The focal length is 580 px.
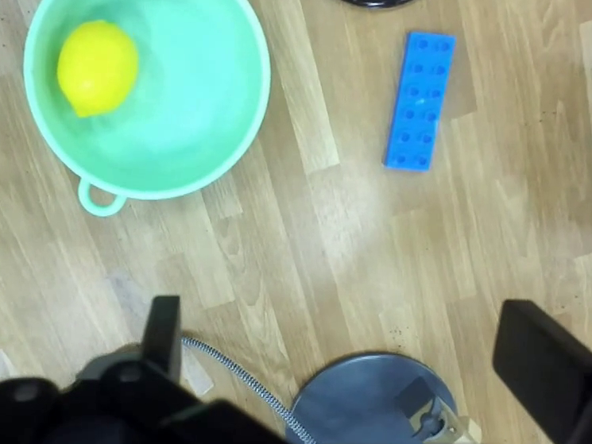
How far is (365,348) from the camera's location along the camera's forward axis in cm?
48.6

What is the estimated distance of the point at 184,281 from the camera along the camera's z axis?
450 mm

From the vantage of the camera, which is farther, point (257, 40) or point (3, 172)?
point (3, 172)

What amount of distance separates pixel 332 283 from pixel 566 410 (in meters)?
0.335

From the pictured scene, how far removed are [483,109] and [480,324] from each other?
173 mm

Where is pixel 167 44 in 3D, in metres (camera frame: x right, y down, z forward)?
(-0.089, -0.122, 0.400)

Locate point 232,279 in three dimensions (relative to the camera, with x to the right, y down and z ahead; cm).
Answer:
(-5.0, 4.5, 45.5)

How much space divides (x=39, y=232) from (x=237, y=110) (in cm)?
17.7

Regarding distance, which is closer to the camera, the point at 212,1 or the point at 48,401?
the point at 48,401

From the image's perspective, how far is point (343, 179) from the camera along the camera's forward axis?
44.7cm

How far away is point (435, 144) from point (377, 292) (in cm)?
12.3

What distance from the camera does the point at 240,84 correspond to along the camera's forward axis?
15.72 inches

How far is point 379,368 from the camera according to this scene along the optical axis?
1.582 ft

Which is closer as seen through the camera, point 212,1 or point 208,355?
point 212,1

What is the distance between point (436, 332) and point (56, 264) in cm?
31.0

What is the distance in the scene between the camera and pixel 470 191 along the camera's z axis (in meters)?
0.463

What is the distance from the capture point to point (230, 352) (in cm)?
47.1

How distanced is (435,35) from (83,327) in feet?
1.114

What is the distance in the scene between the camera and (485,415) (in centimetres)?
51.7

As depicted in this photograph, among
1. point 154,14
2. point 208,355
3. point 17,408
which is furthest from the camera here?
point 208,355

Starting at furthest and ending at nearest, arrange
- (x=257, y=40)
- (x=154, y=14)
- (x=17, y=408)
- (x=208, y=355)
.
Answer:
(x=208, y=355) → (x=154, y=14) → (x=257, y=40) → (x=17, y=408)

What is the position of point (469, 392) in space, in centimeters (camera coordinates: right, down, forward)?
(14.6, 14.6, 50.9)

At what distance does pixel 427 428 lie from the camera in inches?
16.94
